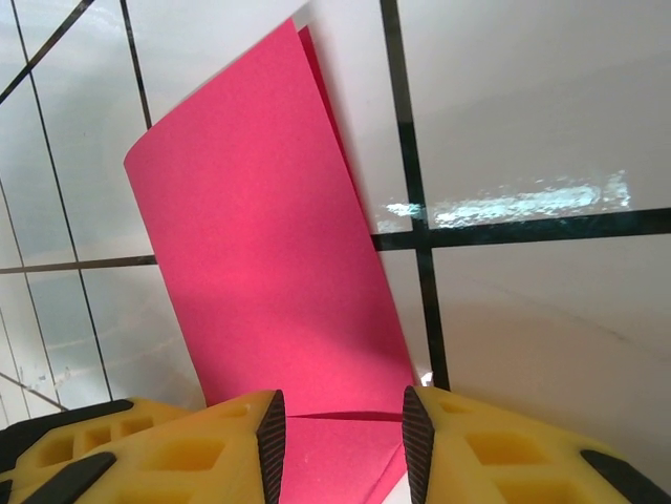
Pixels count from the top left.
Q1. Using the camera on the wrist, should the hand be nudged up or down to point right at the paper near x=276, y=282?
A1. Up

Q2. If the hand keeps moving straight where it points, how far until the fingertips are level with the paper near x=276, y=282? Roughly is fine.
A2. 36 mm

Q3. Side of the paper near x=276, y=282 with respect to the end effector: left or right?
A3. Left

